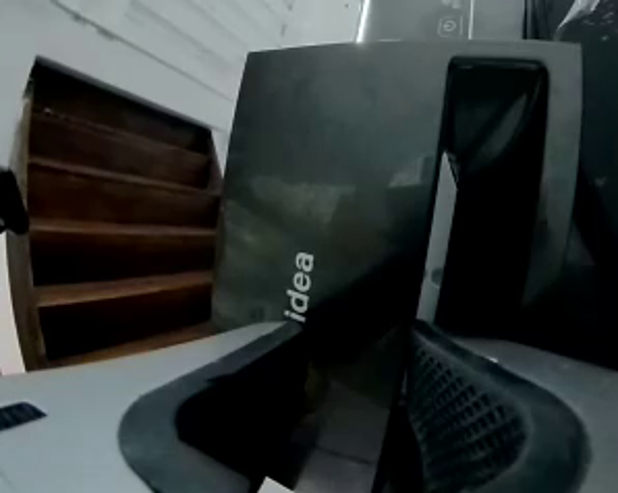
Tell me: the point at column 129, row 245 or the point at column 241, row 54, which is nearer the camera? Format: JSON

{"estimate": "point at column 129, row 245"}

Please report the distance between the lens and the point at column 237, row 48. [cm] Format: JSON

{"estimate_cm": 221}

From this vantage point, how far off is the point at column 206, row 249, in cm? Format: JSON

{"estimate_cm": 191}

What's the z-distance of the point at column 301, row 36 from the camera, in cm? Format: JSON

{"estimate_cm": 273}

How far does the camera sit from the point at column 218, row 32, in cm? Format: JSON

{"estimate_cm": 199}

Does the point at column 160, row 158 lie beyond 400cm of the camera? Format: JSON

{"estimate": false}

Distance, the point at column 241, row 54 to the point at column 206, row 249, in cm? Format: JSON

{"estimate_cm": 162}

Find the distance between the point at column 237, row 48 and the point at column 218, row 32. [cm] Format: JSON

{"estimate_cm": 24}

